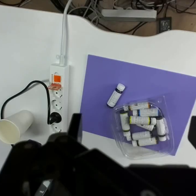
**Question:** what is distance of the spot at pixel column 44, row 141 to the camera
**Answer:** 75.2 centimeters from the camera.

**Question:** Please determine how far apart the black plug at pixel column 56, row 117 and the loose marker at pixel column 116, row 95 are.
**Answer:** Straight line: 20.9 centimeters.

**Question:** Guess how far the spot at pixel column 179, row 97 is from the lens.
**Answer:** It's 57.6 centimeters away.

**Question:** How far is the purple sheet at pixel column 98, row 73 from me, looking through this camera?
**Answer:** Depth: 60.6 centimeters.

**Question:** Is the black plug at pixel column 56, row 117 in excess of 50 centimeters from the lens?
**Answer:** yes

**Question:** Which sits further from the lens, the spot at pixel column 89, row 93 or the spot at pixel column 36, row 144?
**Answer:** The spot at pixel column 89, row 93 lies farther out.

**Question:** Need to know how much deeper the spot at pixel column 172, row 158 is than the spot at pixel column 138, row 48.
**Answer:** 10.3 centimeters behind.

